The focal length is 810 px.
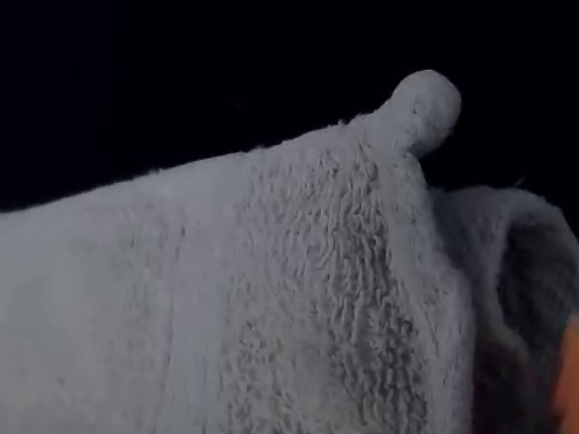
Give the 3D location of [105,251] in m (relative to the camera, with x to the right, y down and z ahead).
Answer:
(-0.045, 0.009, 0.194)

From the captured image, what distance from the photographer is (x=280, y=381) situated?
5.43 inches

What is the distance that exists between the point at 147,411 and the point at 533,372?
85 mm

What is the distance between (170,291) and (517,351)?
81mm

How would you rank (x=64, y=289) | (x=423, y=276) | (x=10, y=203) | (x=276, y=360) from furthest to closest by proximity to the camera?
(x=10, y=203) → (x=64, y=289) → (x=276, y=360) → (x=423, y=276)

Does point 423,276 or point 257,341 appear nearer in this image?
point 423,276

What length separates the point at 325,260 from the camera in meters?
0.133

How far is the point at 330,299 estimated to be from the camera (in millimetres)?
131

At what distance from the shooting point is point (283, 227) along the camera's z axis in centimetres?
14.3

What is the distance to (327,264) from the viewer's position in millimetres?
132

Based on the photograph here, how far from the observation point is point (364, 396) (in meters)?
0.124

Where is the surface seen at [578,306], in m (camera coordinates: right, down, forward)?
(0.049, 0.015, 0.126)

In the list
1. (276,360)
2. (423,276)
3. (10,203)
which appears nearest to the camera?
(423,276)

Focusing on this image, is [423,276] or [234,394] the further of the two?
[234,394]

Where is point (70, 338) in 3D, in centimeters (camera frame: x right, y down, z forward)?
(-5.6, 3.1, 19.8)

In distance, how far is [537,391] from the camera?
0.390 ft

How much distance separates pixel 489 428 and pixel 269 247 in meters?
0.052

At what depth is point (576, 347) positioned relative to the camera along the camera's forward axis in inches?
4.51

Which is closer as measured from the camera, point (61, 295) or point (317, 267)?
point (317, 267)

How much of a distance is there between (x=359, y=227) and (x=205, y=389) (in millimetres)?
47

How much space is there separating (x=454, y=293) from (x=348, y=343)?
0.024 metres

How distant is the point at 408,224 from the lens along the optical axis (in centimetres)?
11.7
